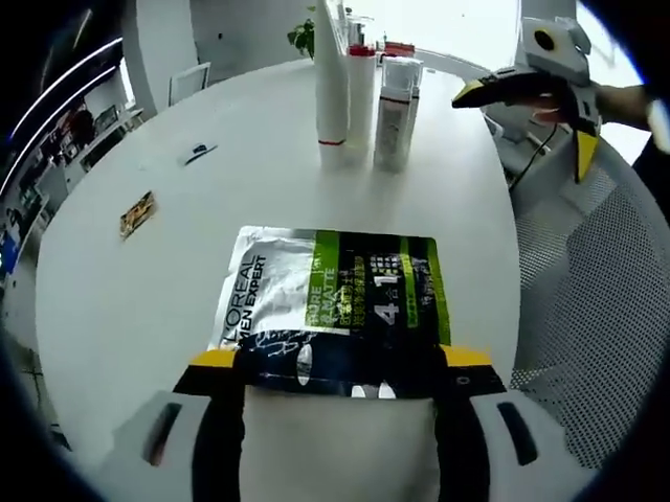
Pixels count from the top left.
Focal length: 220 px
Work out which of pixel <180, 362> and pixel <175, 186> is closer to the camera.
Pixel <180, 362>.
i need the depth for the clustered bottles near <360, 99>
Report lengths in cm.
20 centimeters.
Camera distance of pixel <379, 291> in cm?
15 centimeters.
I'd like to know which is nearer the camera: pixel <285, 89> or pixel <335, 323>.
Pixel <335, 323>.
